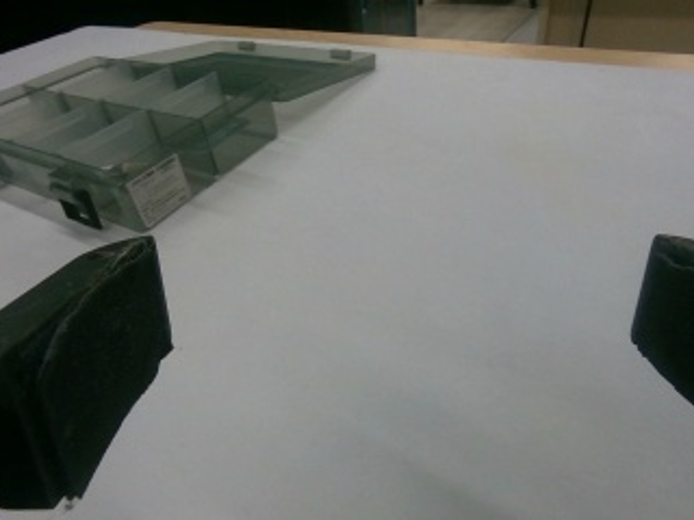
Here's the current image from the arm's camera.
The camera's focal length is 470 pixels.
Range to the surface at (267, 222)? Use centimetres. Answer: The photo places the surface at (267, 222) at a depth of 26.3 cm.
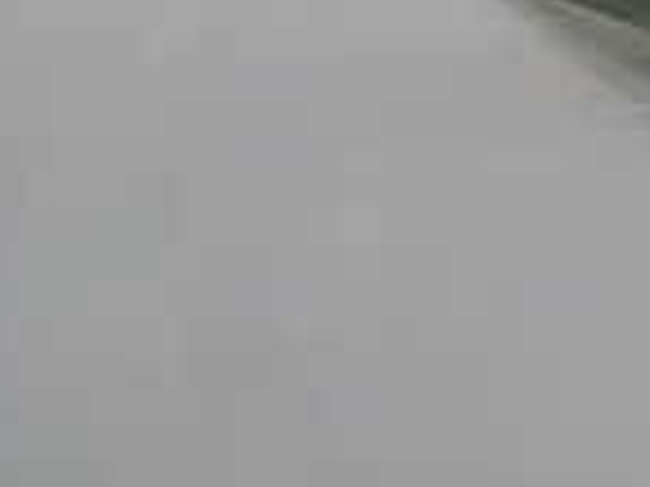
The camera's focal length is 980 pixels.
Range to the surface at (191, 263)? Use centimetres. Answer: The photo places the surface at (191, 263) at a depth of 24.6 cm.
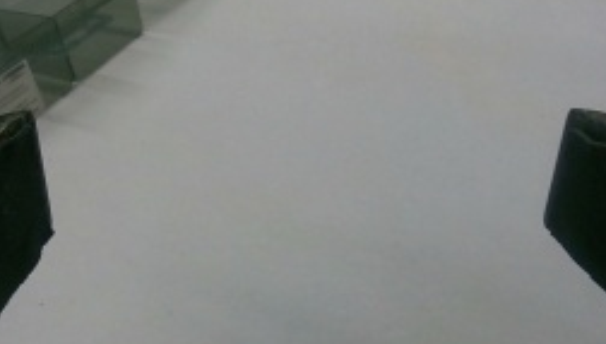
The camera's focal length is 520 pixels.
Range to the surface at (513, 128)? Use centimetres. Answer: The photo places the surface at (513, 128) at a depth of 23.1 cm.
